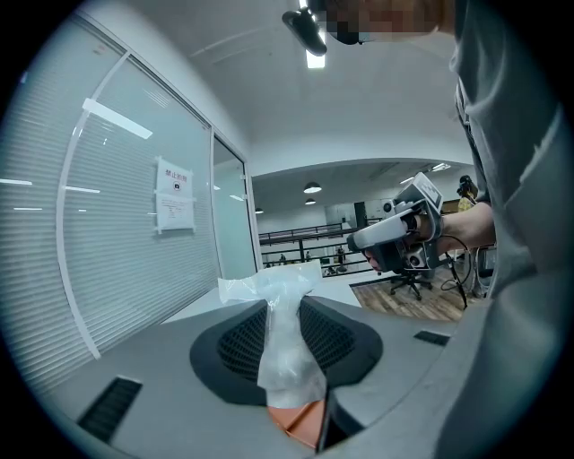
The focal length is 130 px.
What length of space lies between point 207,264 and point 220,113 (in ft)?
5.943

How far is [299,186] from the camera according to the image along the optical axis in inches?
162.31

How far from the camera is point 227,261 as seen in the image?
4.612 feet

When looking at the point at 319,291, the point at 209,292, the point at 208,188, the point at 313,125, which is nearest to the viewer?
the point at 319,291

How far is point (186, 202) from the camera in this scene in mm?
856

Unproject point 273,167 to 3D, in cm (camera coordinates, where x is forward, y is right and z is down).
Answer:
(219.2, -23.7, -104.8)

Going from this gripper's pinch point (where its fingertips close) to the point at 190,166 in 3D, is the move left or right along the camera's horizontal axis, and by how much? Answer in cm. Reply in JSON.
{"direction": "left", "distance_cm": 80.7}

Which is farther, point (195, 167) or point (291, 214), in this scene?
point (291, 214)

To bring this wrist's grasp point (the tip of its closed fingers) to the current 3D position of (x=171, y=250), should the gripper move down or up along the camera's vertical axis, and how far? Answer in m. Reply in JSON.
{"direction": "down", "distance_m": 0.089}

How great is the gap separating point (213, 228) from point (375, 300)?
2147 mm

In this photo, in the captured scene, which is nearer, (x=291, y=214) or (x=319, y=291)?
(x=319, y=291)

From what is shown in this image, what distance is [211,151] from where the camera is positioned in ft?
3.856

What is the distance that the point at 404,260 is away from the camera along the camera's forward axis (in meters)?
0.183

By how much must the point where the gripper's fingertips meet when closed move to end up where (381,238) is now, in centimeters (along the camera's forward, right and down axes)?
(5.3, 11.9, -4.0)

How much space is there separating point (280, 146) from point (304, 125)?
23.82 inches

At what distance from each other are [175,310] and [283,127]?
2899 millimetres

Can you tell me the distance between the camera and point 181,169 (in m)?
0.817

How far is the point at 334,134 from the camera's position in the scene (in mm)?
2026

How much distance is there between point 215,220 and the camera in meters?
1.188

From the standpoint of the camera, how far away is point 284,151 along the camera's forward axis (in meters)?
2.164

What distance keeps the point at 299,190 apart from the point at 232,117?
2805 mm

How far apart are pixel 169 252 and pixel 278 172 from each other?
1.989 metres

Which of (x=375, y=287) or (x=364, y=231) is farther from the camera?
(x=375, y=287)

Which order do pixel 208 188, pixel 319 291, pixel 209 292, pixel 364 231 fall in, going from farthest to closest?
pixel 208 188 > pixel 209 292 > pixel 319 291 > pixel 364 231

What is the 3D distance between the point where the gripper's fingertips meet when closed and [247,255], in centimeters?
194.7

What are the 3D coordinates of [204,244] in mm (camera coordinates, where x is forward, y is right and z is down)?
(1035, -698, 134)

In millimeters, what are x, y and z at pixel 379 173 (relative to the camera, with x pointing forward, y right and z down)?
(3837, 3064, -1838)
